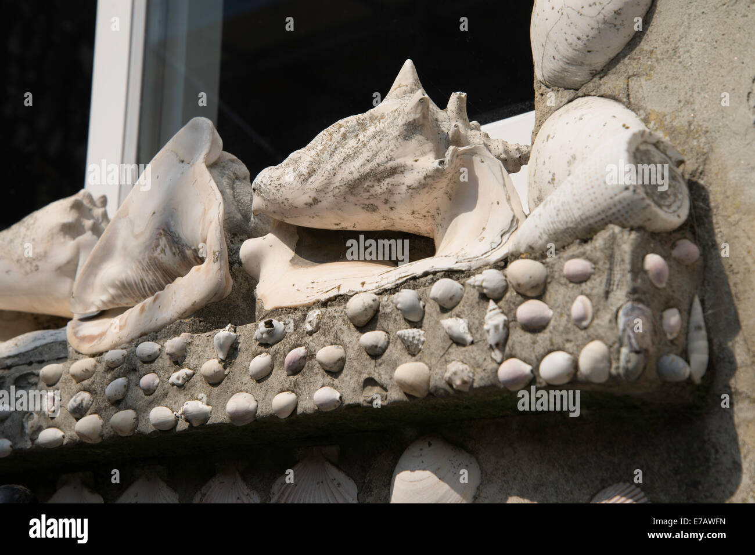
Q: Is the surface at [140, 401] further back in the scene than the surface at [651, 169]? True or false?
A: True.
Q: Tell me the distance from the viewpoint to the clam shell at pixel [435, 474]. (Unit: centimeters)
A: Around 115 cm.
Q: depth of the surface at [655, 383]
(Unit: centimeters)
A: Around 101 cm.
Q: So how far away from us is the surface at [696, 95] in this picture, in centimeters?
A: Around 113 cm.
